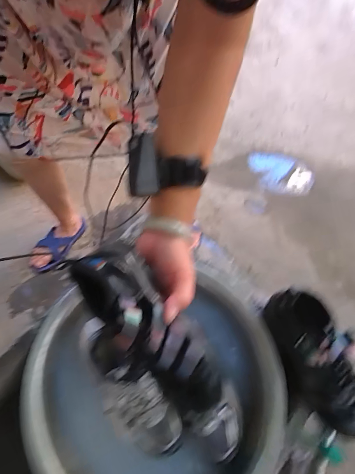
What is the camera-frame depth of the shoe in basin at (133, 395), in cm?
41.7
